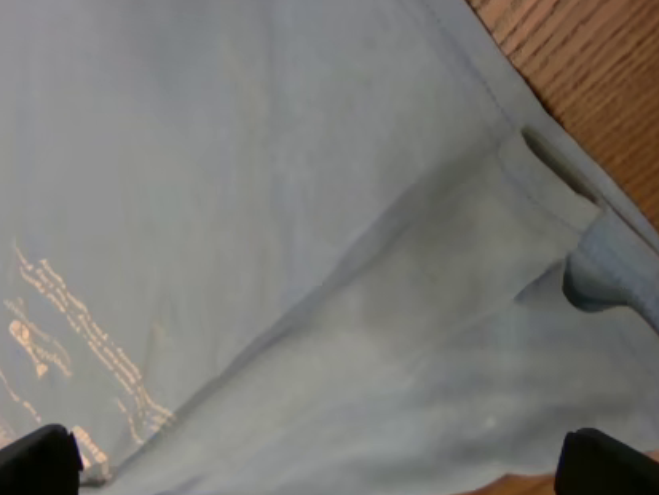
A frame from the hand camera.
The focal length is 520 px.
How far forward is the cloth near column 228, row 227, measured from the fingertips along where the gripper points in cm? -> 13.9
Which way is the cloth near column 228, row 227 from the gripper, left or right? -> left
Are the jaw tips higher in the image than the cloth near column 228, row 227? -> no
